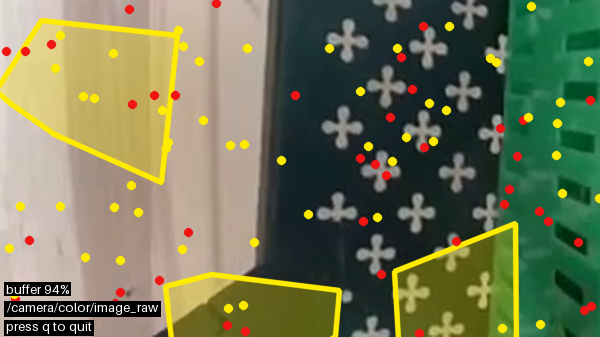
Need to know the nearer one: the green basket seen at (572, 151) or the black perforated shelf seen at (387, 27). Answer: the green basket
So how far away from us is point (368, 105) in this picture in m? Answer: 0.121 meters
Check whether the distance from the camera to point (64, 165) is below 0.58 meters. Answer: yes
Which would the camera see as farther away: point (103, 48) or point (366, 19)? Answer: point (103, 48)
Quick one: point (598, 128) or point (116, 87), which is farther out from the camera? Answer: point (116, 87)
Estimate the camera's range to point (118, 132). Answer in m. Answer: 0.248 meters
